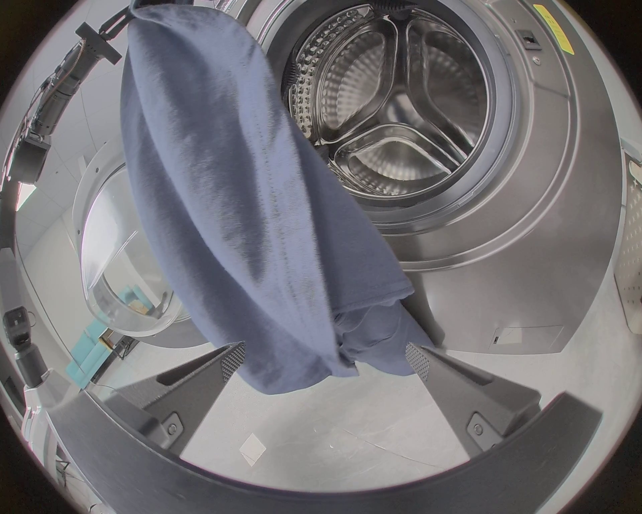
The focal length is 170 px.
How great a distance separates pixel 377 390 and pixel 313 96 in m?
0.745

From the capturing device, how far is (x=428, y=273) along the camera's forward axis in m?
0.215

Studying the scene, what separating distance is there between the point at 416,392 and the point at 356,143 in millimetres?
619

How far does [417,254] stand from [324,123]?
47.0 cm

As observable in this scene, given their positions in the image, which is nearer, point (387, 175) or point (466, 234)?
point (466, 234)

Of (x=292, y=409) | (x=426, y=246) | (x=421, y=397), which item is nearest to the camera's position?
(x=426, y=246)

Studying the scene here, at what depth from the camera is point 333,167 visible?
514mm

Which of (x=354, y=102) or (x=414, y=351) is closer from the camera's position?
(x=414, y=351)

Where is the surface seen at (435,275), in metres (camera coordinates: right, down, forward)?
(0.154, 0.026, 0.211)

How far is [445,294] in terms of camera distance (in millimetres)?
218

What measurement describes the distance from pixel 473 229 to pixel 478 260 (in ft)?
0.130

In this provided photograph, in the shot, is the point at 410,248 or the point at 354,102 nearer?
the point at 410,248

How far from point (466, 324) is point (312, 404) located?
36.5cm

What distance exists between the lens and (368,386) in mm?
318

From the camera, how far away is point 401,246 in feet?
0.727

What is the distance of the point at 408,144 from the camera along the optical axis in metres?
0.358

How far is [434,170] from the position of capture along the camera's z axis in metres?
0.356

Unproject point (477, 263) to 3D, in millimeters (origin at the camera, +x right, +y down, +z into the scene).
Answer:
(186, 9, 166)

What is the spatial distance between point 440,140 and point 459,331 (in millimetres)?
404

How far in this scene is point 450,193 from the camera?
0.148 m

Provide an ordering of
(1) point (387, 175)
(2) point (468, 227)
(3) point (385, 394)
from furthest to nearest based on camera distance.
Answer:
1. (1) point (387, 175)
2. (3) point (385, 394)
3. (2) point (468, 227)

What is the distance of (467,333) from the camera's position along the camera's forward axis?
0.755 ft

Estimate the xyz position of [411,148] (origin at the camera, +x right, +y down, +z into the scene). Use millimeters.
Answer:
(221, -266, 361)
